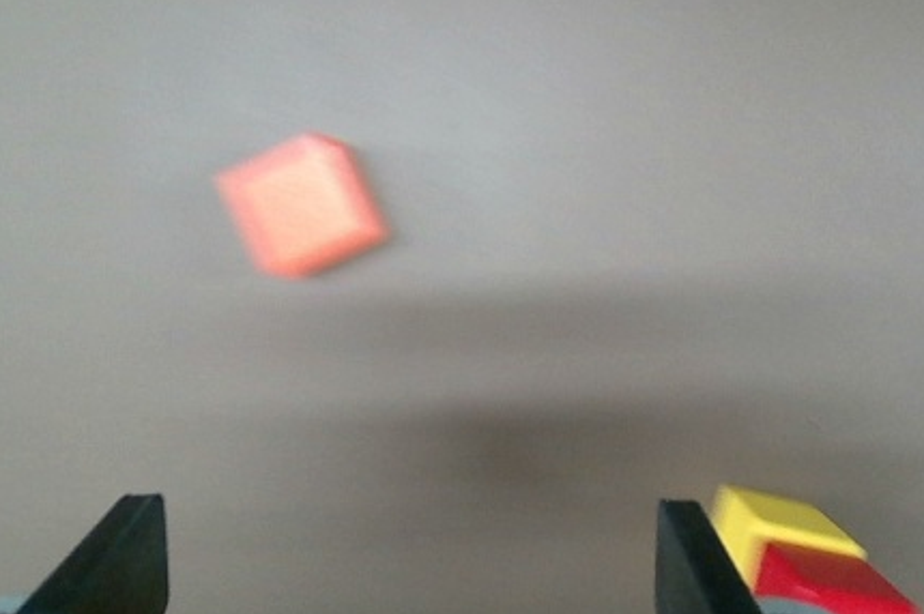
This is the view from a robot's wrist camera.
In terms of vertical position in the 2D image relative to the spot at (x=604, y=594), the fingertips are further up.
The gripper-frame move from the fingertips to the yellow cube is 144 mm to the right, 106 mm down and 216 mm forward.
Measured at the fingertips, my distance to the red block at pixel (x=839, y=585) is 268 mm.
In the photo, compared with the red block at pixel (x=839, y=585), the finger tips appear higher.
